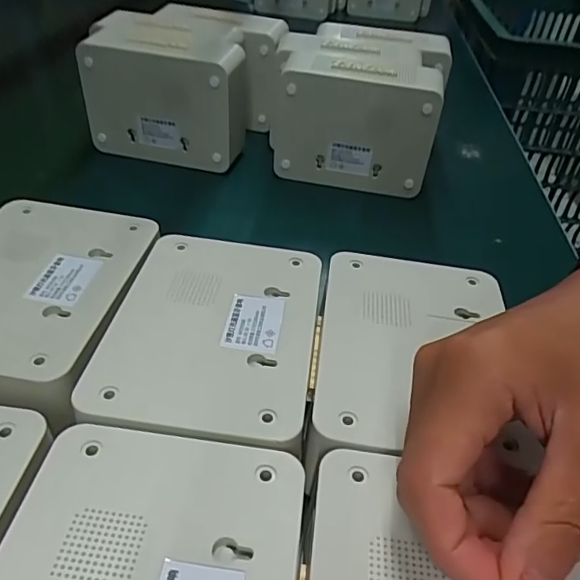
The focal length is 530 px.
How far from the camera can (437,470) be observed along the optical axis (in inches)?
6.55

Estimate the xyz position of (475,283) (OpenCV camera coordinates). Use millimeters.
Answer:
(112, -4, 321)

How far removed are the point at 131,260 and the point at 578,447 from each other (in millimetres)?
246

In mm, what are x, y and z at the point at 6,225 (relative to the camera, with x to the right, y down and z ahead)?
(-174, -40, 326)

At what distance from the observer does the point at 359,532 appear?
19.8 cm

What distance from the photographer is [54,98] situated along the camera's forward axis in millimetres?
1201

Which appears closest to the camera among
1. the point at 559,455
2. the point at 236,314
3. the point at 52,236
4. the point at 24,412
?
the point at 559,455

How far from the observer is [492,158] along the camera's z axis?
598mm

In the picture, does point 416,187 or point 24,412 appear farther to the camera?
point 416,187

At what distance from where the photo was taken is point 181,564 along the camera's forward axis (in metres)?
0.18

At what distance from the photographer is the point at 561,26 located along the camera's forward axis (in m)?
1.08

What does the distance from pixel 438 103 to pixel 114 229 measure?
278 millimetres

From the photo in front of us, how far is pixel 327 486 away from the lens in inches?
8.36

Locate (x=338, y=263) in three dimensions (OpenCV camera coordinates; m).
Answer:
(0.030, -0.016, 0.323)

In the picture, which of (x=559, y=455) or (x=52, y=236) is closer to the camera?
(x=559, y=455)

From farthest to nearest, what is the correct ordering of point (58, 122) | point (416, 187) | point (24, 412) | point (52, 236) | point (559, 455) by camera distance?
point (58, 122) > point (416, 187) > point (52, 236) > point (24, 412) > point (559, 455)

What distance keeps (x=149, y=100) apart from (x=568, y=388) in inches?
16.51

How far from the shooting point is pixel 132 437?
22.2 cm

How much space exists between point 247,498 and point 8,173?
1266 mm

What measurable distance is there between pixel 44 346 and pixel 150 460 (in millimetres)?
84

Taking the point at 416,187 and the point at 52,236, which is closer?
the point at 52,236

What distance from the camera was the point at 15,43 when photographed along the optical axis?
1.11 meters

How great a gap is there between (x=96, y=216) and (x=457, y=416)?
262mm
